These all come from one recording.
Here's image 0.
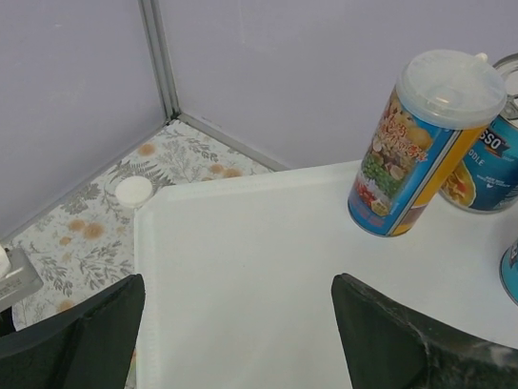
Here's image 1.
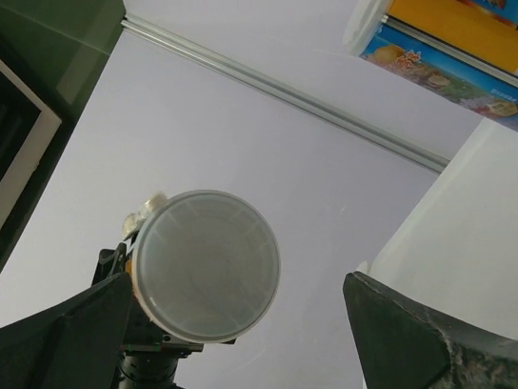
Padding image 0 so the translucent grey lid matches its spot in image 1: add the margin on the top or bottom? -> top
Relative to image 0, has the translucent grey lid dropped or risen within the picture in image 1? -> dropped
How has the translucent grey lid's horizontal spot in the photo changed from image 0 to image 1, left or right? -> left
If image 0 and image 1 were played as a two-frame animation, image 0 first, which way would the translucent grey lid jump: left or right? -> left
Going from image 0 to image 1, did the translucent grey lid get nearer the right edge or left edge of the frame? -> left edge
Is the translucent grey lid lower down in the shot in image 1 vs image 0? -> yes
